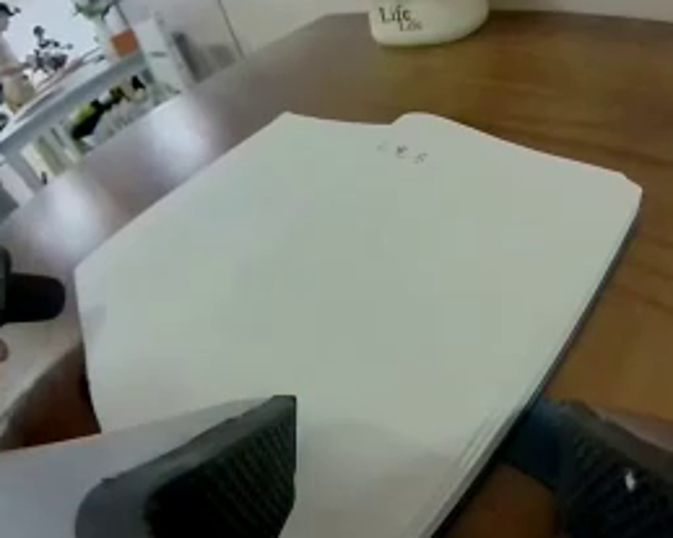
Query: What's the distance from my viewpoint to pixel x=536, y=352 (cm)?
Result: 10.6
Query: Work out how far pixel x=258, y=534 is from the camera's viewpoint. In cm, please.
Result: 8.3
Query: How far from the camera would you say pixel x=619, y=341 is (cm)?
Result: 10.6
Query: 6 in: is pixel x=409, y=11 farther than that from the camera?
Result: yes
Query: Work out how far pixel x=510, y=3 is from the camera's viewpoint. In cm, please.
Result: 33.9
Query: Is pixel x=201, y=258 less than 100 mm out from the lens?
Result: no
